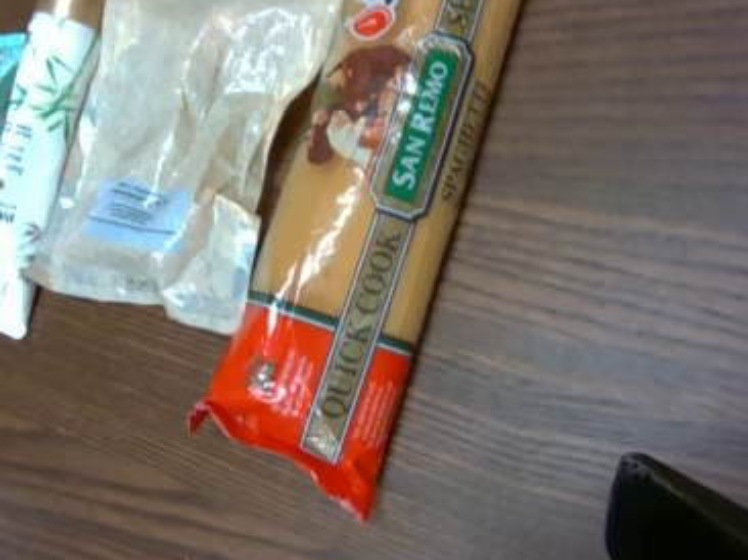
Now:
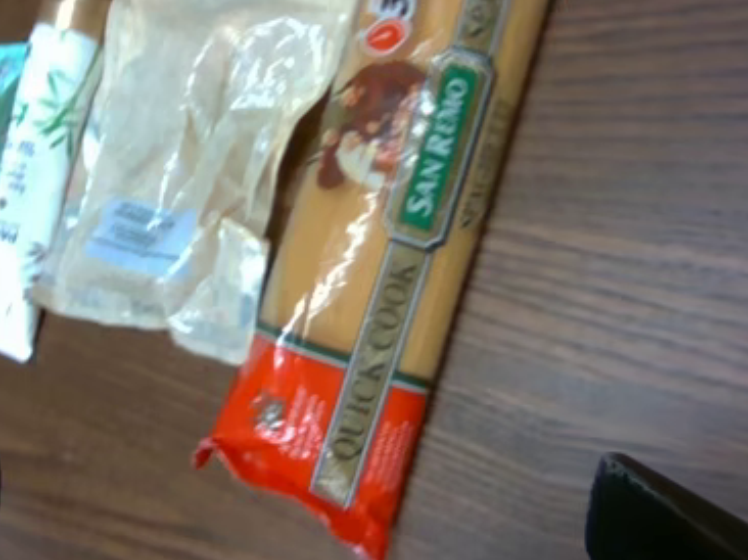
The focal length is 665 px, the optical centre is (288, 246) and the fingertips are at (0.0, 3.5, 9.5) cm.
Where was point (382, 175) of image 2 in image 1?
[369, 150]
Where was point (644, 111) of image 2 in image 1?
[611, 94]
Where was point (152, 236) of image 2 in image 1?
[148, 212]
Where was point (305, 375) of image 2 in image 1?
[296, 337]
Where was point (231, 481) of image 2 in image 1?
[223, 443]
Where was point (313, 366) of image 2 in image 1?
[304, 330]
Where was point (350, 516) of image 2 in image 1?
[337, 470]
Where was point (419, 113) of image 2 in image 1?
[404, 93]
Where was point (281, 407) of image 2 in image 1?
[272, 369]
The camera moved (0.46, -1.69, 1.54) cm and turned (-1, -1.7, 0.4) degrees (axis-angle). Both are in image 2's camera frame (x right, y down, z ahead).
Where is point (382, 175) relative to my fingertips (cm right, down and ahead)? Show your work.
In image 1: (369, 150)
Lens distortion: small
Without the rotation = (369, 150) rotated by (1, 1.7, -0.4) degrees = (389, 137)
Disparity in y = 137 - 175 = -38 px
Pixels from centre = 137 - 246 = -109 px
Depth = (focal length · move down - pixels from centre · move ahead) / disparity = (665 · (-1.69) - (-109) · 1.54) / (-38) = (-1123.85 - (-167.86)) / (-38) = -955.99 / (-38) = 25.2 cm
Right of the camera = (x - centre x) · depth / focal length = (382 - 288) · 25.2 / 665 = 3.6 cm
Down from the camera = (y - centre y) · depth / focal length = (175 - 246) · 25.2 / 665 = -2.7 cm
From the fingertips = (right, down, depth) - fingertips = (3.6, -2.7, 25.2) - (0.0, 3.5, 9.5) = (3.6, -6.2, 15.7) cm
Between the fingers? no
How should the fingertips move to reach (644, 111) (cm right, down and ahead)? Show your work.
In image 1: (611, 94)
Lens distortion: small
Without the rotation = (611, 94) rotated by (1, 1.7, -0.4) degrees = (636, 77)
Disparity in y = 77 - 111 = -34 px
Pixels from centre = 77 - 246 = -169 px
Depth = (focal length · move down - pixels from centre · move ahead) / disparity = (665 · (-1.69) - (-169) · 1.54) / (-34) = (-1123.85 - (-260.26)) / (-34) = -863.59 / (-34) = 25.4 cm
Right of the camera ≈ 13.8 cm
Down from the camera ≈ -5.2 cm
From the fingertips = (right, down, depth) - fingertips = (13.8, -5.2, 25.4) - (0.0, 3.5, 9.5) = (13.8, -8.7, 15.9) cm
Between the fingers? no
